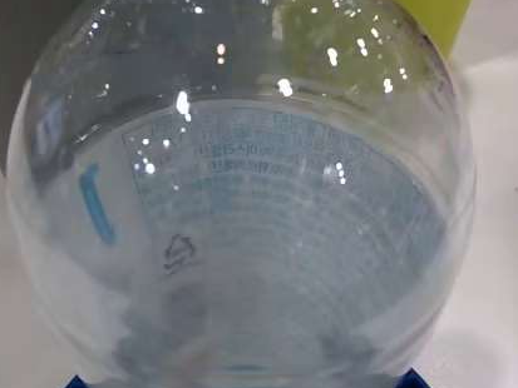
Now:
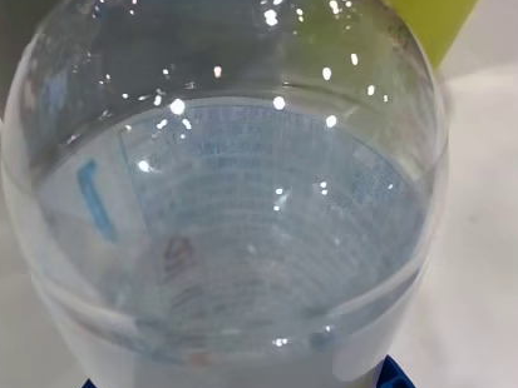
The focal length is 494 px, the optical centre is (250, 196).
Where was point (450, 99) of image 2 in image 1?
[469, 84]
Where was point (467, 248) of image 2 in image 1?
[516, 219]
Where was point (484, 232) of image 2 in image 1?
out of view
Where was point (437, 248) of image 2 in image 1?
[479, 221]
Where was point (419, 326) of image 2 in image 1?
[472, 304]
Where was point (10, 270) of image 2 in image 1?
out of view
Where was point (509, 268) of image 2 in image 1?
out of view
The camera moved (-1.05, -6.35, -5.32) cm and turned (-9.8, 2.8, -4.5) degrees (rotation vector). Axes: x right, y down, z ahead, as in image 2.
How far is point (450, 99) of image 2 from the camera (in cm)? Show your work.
Match in image 1: (469, 84)
Lens distortion: small
Corrected for the turn = (469, 84) rotated by (9.8, -2.8, 4.5) degrees = (463, 12)
Parallax in y = 12 − 99 = -87 px
Pixels from centre = 12 − 196 = -184 px
Depth = (focal length × move down − pixels from centre × move ahead) ÷ parallax = (494 × (-6.35) − (-184) × (-5.32)) ÷ (-87) = (-3136.9 − 978.88) ÷ (-87) = -4115.78 ÷ (-87) = 47.3 cm
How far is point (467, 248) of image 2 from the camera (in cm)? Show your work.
Match in image 1: (516, 219)
Lens distortion: small
Corrected for the turn = (516, 219) rotated by (9.8, -2.8, 4.5) degrees = (487, 154)
Parallax in y = 154 − 248 = -94 px
Pixels from centre = 154 − 196 = -42 px
Depth = (focal length × move down − pixels from centre × move ahead) ÷ parallax = (494 × (-6.35) − (-42) × (-5.32)) ÷ (-94) = (-3136.9 − 223.44) ÷ (-94) = -3360.34 ÷ (-94) = 35.7 cm
